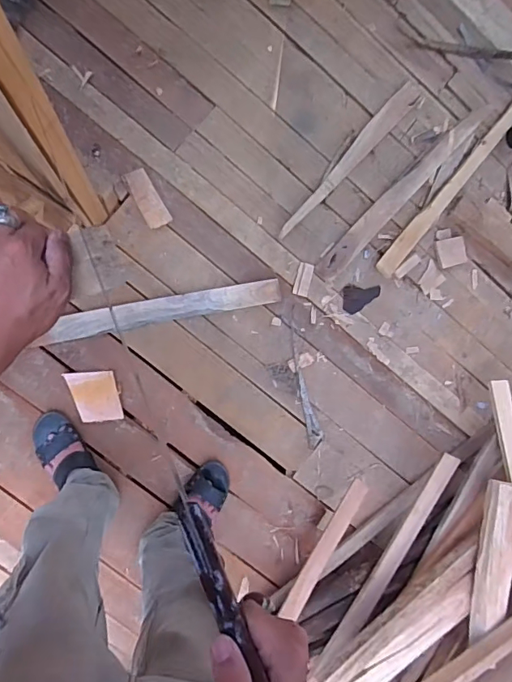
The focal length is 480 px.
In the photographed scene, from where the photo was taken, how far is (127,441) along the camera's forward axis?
1187 mm

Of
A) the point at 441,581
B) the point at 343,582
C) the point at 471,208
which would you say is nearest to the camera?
the point at 441,581

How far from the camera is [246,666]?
1.050ft

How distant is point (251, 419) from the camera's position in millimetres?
1236

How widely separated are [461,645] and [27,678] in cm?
99.4

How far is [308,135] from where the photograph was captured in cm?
125.7

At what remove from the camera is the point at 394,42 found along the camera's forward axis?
1.319 metres

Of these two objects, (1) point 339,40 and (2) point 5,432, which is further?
(1) point 339,40

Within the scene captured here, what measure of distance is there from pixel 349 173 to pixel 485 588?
1055 mm

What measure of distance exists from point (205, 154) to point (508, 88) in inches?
35.02

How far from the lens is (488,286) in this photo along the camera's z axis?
1.358m

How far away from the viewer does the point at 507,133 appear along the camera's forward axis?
4.464ft

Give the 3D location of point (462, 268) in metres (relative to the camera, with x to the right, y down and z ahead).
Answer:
(0.576, -0.202, 1.338)

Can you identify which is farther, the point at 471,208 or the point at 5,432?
the point at 471,208

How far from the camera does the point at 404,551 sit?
1157 millimetres

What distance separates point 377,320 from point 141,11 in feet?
3.245

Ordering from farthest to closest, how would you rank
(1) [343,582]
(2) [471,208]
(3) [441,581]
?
(2) [471,208] > (1) [343,582] > (3) [441,581]

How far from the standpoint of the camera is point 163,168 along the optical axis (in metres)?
1.208

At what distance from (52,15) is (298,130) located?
2.130 feet

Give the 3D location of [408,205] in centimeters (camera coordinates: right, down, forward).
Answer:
(41.3, -36.7, 130.0)

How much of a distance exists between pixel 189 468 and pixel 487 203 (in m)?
1.082

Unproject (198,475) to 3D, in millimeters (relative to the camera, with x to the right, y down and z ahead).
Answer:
(-142, 329, 1181)
